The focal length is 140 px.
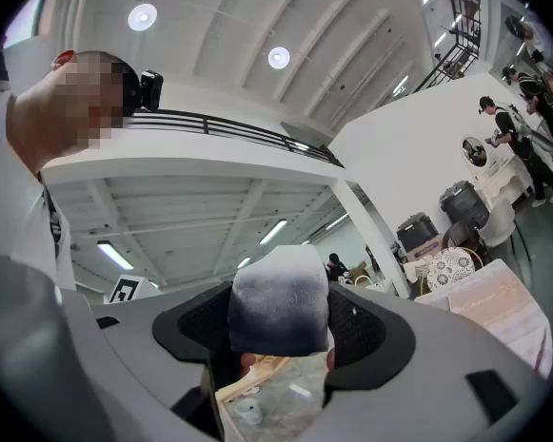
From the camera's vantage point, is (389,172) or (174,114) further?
(389,172)

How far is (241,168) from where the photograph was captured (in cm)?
133.4

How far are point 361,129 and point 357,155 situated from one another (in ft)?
1.961

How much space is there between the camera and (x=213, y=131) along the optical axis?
1664 millimetres

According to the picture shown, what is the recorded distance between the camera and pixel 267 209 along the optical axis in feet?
9.161

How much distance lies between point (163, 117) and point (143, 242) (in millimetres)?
2071

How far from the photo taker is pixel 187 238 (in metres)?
2.444

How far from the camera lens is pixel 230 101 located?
2530 mm

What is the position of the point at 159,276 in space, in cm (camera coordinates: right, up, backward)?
(-329.0, -159.9, -326.4)

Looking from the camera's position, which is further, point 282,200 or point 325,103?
point 325,103

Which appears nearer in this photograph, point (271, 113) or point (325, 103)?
point (271, 113)

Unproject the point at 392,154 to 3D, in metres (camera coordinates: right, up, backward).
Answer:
(2.230, 1.248, -2.150)

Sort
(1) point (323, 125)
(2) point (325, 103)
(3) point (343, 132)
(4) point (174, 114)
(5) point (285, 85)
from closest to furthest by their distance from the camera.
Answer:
(4) point (174, 114) → (3) point (343, 132) → (5) point (285, 85) → (2) point (325, 103) → (1) point (323, 125)

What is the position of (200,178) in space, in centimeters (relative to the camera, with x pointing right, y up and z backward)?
(-88.8, 49.4, -151.0)

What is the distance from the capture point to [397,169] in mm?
2136

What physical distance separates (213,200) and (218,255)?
2.327 meters

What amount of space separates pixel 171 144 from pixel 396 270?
3.105 meters

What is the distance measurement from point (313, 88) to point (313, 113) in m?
0.951

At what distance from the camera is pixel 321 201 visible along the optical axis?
3187 mm

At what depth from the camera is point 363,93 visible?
159.96 inches

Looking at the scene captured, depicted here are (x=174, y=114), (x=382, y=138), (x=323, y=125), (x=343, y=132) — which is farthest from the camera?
(x=323, y=125)

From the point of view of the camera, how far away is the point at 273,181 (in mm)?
2131

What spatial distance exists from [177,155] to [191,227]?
5.197 ft
